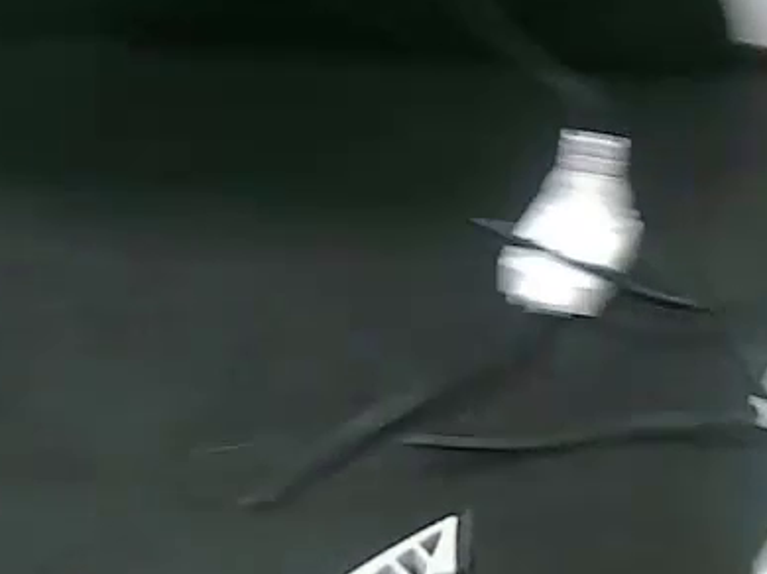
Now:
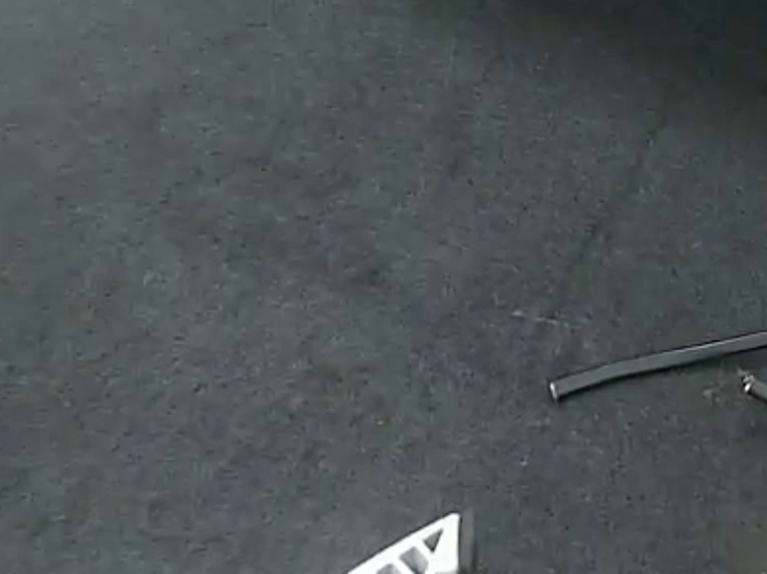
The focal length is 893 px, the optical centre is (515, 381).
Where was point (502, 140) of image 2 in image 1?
[158, 300]
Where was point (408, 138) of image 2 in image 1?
[68, 325]
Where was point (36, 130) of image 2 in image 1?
out of view
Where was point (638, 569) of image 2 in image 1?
out of view
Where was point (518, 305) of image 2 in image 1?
[208, 437]
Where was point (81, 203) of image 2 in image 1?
out of view
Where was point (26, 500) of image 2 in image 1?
out of view
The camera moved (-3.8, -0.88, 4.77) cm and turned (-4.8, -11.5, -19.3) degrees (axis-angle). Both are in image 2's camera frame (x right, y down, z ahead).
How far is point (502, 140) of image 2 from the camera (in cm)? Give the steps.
Match in image 1: (158, 300)
Lens distortion: small
Corrected for the turn = (158, 300) rotated by (4.8, 11.5, 19.3) degrees = (402, 151)
Parallax in x = 402 - 502 = -100 px
Pixels from centre = 402 - 515 = -113 px
Depth = (focal length * move right - pixels from centre * move ahead) / parallax = (893 * (-3.8) - (-113) * 4.77) / (-100) = (-3393.4 - (-539.01)) / (-100) = -2854.39 / (-100) = 28.5 cm
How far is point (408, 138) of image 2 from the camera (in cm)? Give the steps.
Match in image 1: (68, 325)
Lens distortion: small
Corrected for the turn = (68, 325) rotated by (4.8, 11.5, 19.3) degrees = (319, 149)
Parallax in x = 319 - 408 = -89 px
Pixels from centre = 319 - 515 = -196 px
Depth = (focal length * move right - pixels from centre * move ahead) / parallax = (893 * (-3.8) - (-196) * 4.77) / (-89) = (-3393.4 - (-934.92)) / (-89) = -2458.48 / (-89) = 27.6 cm
